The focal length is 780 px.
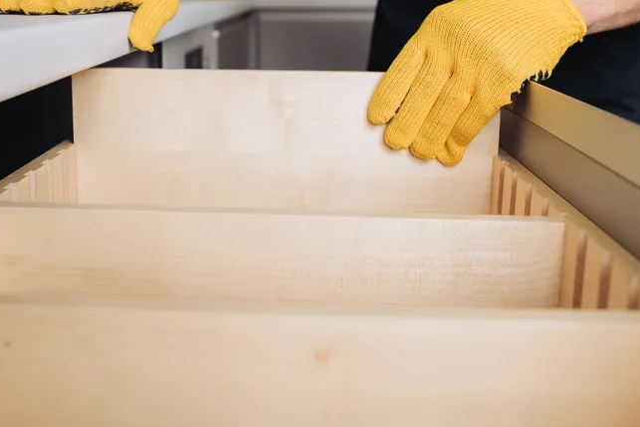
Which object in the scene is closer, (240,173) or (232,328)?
(232,328)

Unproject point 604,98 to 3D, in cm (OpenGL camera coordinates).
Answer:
(47, 19, -130)

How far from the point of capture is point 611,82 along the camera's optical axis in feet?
4.22

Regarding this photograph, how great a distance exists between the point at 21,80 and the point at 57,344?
22 cm

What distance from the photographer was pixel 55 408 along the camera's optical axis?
0.47m

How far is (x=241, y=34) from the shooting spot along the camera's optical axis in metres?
2.47

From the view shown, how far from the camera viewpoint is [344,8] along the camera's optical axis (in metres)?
2.71

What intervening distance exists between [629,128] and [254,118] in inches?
18.5

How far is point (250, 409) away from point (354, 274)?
0.77ft

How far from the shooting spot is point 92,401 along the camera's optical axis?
466 mm

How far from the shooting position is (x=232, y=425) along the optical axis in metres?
0.47

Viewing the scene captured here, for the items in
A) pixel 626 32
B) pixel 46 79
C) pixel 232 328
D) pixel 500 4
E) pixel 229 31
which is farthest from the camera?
pixel 229 31

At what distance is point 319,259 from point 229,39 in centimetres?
161

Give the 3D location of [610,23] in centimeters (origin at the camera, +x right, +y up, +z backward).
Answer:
(35, 23, -95)

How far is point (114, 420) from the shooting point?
47cm

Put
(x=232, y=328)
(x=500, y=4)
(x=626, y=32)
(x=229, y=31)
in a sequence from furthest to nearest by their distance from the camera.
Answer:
(x=229, y=31) → (x=626, y=32) → (x=500, y=4) → (x=232, y=328)

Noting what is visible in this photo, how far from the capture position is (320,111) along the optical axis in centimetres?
91

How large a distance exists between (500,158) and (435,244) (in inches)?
10.7

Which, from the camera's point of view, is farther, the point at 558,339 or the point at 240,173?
the point at 240,173

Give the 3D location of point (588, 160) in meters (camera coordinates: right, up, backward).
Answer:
(0.24, 0.05, -0.70)

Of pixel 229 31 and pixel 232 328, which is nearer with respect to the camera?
pixel 232 328

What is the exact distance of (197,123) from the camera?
92 cm

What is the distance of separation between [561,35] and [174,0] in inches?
19.1
